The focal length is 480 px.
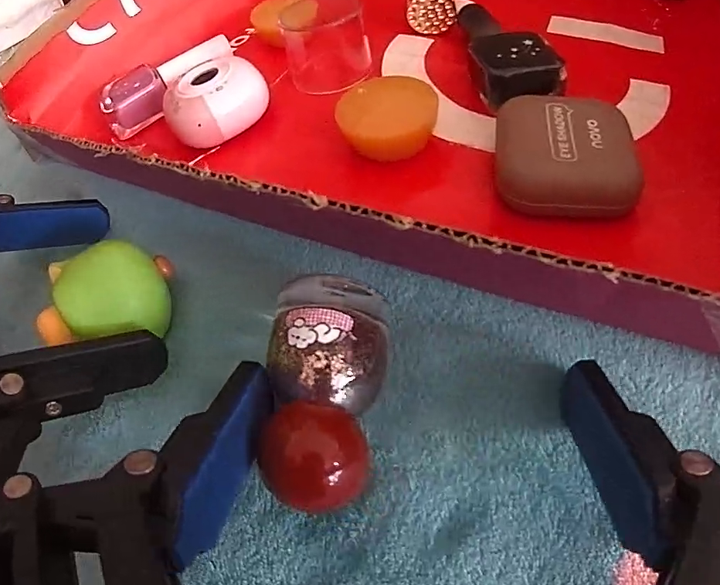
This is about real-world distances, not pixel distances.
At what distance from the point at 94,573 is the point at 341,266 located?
0.128 m

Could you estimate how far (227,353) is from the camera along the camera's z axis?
0.141 m

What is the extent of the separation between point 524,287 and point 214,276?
0.102 metres

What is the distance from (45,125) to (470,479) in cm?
27.7

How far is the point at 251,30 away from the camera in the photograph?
0.259 metres

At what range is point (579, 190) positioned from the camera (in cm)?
12.6

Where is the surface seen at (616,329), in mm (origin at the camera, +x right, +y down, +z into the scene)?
(72, 12, 120)

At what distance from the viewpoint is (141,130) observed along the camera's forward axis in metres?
0.216

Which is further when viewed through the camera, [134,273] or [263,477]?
[134,273]

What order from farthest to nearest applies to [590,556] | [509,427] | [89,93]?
[89,93] → [509,427] → [590,556]

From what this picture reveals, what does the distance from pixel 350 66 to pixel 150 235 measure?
11.1 cm

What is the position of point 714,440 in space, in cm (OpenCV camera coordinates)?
(9.2, 4.3, 9.5)

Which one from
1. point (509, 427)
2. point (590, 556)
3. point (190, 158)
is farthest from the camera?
point (190, 158)

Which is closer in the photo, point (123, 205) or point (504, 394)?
point (504, 394)

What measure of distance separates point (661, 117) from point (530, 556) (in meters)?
0.172

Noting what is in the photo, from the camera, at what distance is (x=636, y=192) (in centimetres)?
12.4

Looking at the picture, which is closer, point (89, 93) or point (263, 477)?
point (263, 477)

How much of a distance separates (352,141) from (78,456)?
0.470 feet

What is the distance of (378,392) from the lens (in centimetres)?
11.8

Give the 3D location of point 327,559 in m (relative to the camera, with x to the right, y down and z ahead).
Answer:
(-0.010, 0.066, 0.104)

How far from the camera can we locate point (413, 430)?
0.118 meters

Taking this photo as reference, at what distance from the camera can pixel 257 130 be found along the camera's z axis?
0.629ft

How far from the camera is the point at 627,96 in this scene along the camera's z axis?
0.552 ft
